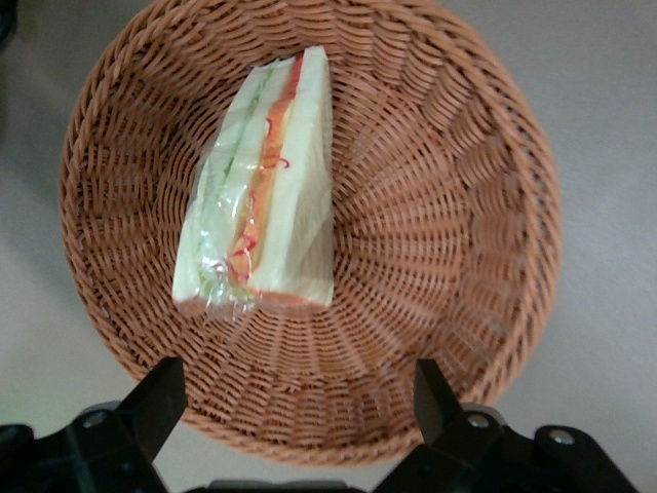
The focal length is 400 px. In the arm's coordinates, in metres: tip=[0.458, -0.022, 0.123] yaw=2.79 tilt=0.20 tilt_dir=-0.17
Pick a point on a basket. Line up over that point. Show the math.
Basket: pixel (446, 190)
Going straight down, the gripper lands at: (344, 297)
Offset right in the image ~ 0.062 m
Offset up in the image ~ 0.071 m
Image right, in the arm's axes = (cos(yaw), sin(yaw)) = (cos(2.79), sin(2.79)) = (-0.939, 0.344)
Image up, in the arm's axes = (-sin(yaw), cos(yaw)) = (-0.344, -0.939)
Move = offset right * image right + offset up * image up = 0.062 * (-0.939, 0.344) + 0.071 * (-0.344, -0.939) = (-0.083, -0.045) m
New position = tip + move = (0.458, -0.022) + (-0.083, -0.045) = (0.375, -0.067) m
Distance to move = sqrt((-0.083)**2 + (-0.045)**2) = 0.094 m
Lined up before the move (within 0.02 m)? 0.094 >= 0.02, so no
